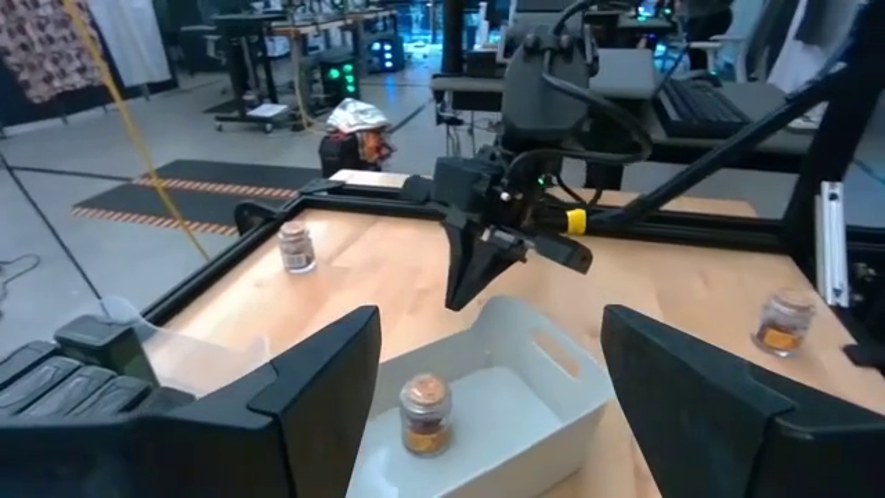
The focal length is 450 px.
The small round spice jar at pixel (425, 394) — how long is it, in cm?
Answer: 6.5 cm end to end.
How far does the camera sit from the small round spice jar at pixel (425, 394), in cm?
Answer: Close to 33.0 cm.
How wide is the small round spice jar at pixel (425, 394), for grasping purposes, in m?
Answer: 0.036 m wide.
